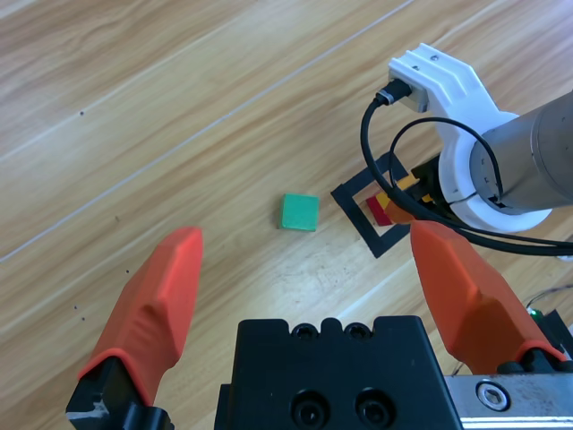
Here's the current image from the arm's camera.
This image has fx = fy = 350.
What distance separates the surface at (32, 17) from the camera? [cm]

Its depth is about 42.2 centimeters.

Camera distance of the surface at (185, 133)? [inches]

The depth is 17.0 inches.

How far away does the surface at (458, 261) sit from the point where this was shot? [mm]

Looks like 104 millimeters.

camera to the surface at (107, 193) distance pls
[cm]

That's 41.6 centimeters.

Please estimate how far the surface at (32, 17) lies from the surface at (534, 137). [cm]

It comes to 54.0 centimeters.

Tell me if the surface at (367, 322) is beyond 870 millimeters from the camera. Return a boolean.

false

